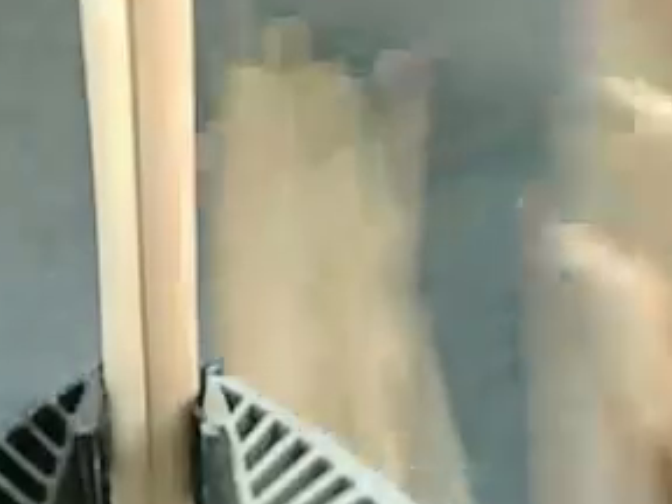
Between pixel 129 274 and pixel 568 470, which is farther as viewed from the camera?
pixel 568 470

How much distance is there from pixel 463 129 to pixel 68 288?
154 mm

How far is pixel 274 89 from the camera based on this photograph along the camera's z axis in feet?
1.335

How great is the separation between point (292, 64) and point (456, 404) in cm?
14.2

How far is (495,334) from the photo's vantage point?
0.372m

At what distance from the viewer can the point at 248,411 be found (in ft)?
0.400

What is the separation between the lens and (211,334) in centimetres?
37.7

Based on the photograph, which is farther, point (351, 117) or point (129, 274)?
point (351, 117)

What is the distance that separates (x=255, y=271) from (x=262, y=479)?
276 mm

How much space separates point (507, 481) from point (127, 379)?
0.822ft

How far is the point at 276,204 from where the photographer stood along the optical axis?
392 mm

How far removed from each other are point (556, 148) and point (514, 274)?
5.0 cm

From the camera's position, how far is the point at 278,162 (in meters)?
0.397

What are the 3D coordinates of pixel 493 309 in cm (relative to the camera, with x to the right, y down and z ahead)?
(5.3, 1.9, 37.5)

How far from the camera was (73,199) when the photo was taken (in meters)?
0.389

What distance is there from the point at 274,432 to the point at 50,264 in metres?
0.277

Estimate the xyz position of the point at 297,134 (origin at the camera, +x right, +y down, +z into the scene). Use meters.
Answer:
(-0.014, -0.044, 0.400)

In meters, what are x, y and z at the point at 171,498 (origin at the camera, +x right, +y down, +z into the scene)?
(-0.020, 0.030, 0.131)

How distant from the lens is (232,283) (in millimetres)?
383

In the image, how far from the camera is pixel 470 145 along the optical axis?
1.291ft

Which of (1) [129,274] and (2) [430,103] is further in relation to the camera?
(2) [430,103]
